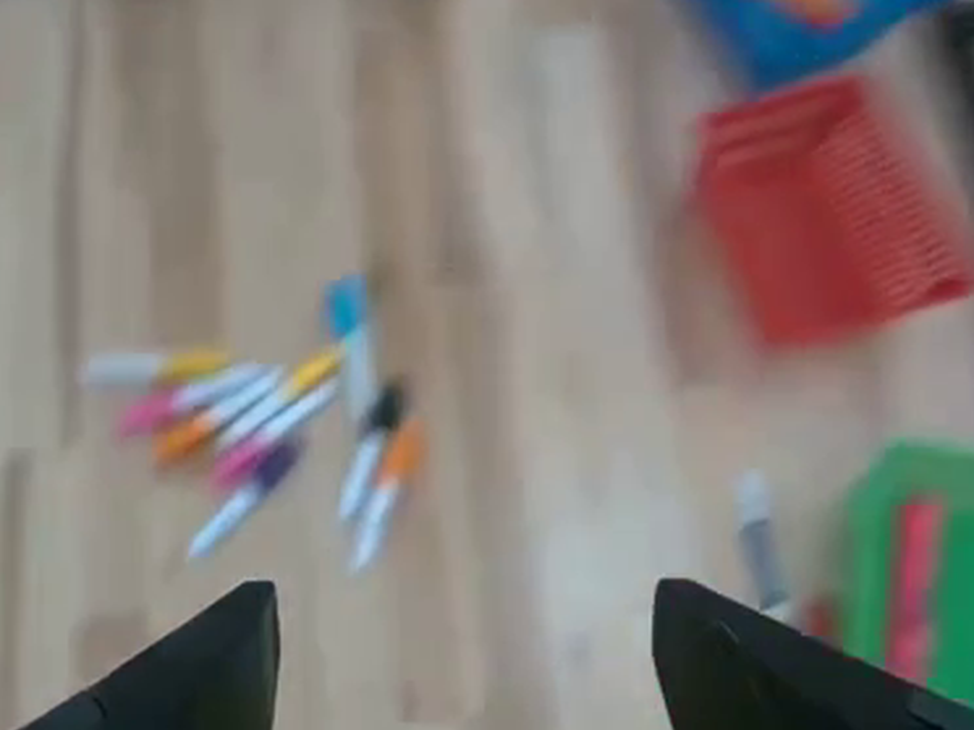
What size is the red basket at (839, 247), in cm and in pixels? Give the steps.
True size: about 15.2 cm
Opposite edges: (774, 95), (877, 324)
Size in pixels = sqrt((877 - 774)^2 + (324 - 95)^2) = 251 px
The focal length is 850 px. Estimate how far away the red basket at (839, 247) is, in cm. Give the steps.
Depth = focal length * true size / size in pixels = 850 * 15.2 / 251 = 51.5 cm
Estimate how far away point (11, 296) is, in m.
0.528
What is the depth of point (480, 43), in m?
0.577
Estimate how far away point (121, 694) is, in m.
0.074
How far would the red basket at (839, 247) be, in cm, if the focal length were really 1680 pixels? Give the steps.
Depth = focal length * true size / size in pixels = 1680 * 15.2 / 251 = 101.7 cm
